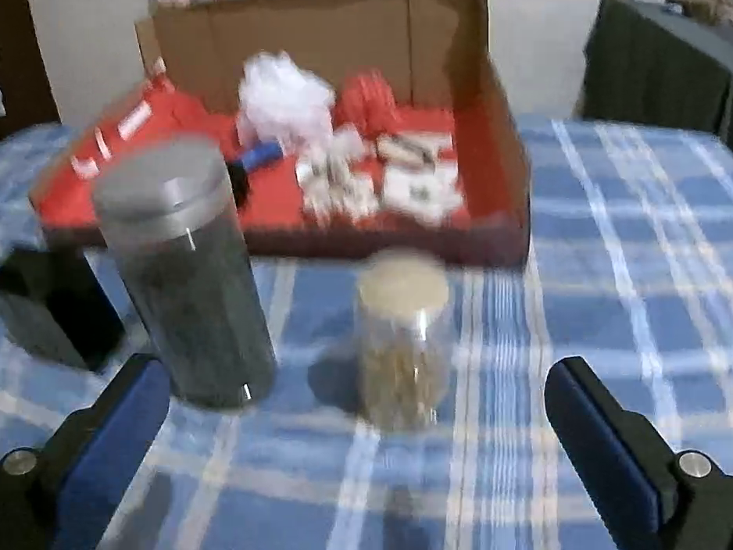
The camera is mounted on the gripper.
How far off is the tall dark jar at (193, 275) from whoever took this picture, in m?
0.180
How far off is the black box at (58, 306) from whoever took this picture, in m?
0.218
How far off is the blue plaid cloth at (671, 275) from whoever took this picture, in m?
0.276
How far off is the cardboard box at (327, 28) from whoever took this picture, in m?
0.468
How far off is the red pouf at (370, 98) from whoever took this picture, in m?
0.427
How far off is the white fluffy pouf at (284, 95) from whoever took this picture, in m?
0.429
